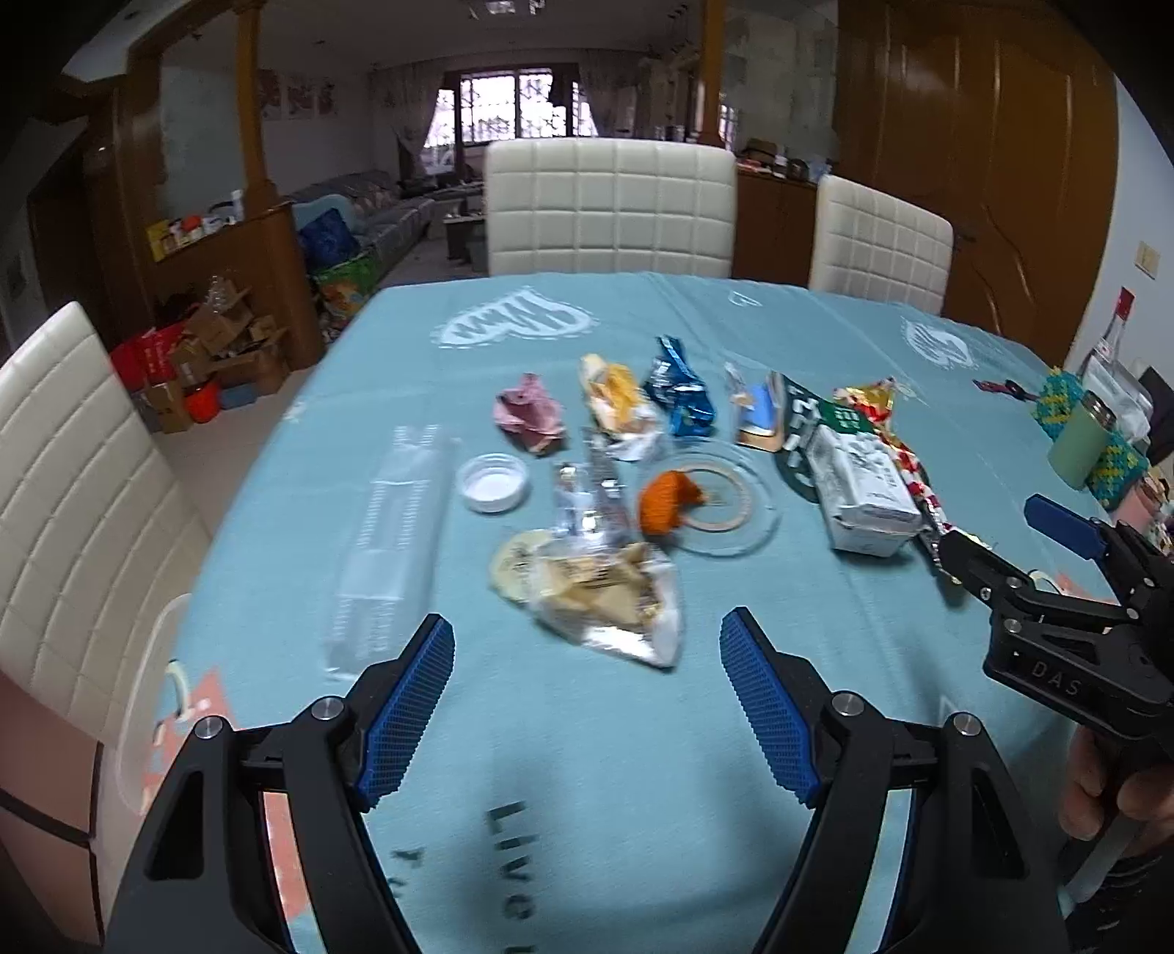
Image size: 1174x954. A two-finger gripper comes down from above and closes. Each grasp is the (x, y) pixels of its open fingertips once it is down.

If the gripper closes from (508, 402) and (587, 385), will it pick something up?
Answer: No

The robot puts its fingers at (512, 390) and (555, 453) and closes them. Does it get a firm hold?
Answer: Yes

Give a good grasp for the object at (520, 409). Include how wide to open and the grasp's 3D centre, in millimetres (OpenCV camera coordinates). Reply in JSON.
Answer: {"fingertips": [[479, 426], [561, 401]], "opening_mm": 62, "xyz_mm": [-46, -60, 308]}

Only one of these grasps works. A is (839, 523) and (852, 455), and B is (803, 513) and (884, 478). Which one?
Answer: B

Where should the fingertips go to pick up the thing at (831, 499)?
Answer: [[803, 493], [919, 541]]

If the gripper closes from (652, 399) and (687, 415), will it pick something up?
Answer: No

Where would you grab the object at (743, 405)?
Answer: [[718, 413], [757, 436]]

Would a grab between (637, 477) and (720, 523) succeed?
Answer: Yes

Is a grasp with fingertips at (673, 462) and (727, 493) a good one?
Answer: No

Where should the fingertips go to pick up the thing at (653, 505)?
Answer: [[632, 494], [700, 525]]

